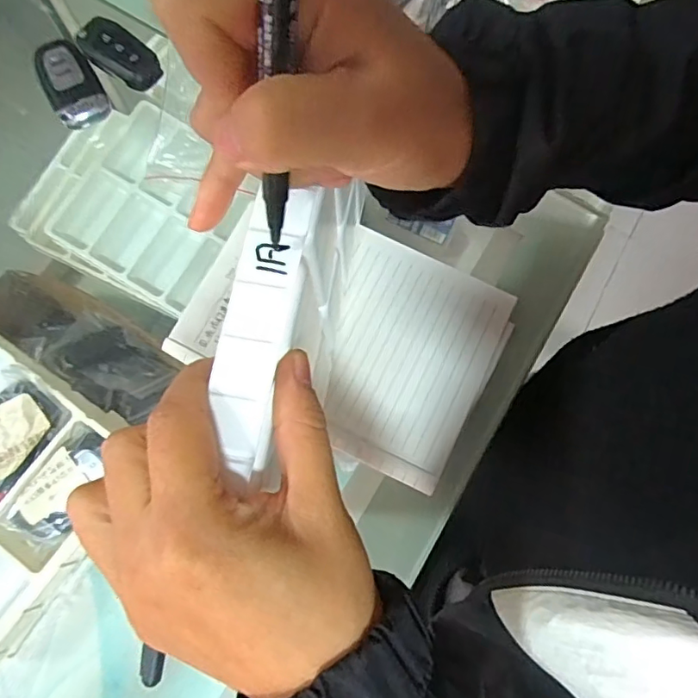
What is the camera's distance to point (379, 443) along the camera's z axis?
13.37 inches

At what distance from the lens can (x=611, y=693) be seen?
0.17 m

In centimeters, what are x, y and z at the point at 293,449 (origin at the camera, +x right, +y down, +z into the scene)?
(-1.8, 3.2, 16.8)

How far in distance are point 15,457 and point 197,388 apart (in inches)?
8.57

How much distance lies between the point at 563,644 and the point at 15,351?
347mm

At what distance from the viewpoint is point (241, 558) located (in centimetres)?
14.3

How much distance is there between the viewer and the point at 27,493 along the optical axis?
12.25 inches

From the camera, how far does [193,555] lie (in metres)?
0.14

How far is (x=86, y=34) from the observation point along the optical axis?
0.39m

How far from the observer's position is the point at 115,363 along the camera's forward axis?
1.912 ft

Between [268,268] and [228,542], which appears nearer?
[228,542]

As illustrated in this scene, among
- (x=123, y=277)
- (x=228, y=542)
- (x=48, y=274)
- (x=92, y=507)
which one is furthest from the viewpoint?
(x=48, y=274)

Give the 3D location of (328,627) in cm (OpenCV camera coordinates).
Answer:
(-0.6, 8.0, 15.1)

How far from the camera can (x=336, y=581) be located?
0.512ft

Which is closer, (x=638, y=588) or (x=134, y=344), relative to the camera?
(x=638, y=588)

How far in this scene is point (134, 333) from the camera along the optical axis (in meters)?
0.59

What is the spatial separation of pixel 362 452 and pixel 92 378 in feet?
1.23

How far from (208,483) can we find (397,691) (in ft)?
0.27

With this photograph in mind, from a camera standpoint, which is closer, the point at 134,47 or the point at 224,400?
the point at 224,400

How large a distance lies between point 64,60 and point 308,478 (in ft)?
1.29

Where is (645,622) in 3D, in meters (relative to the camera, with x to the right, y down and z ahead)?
(0.091, 0.084, 0.161)

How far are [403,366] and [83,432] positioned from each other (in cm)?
20.6

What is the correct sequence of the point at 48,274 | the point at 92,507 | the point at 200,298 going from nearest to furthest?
the point at 92,507, the point at 200,298, the point at 48,274
